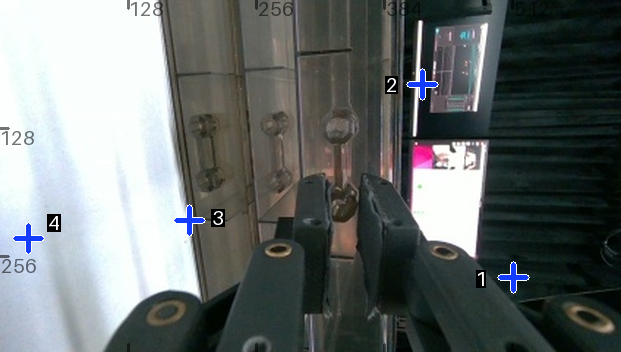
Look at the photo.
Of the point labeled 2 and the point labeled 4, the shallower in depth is the point labeled 4.
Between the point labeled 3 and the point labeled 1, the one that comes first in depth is the point labeled 3.
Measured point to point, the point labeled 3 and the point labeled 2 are 164.1 cm apart.
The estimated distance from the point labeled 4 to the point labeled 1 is 227.8 cm.
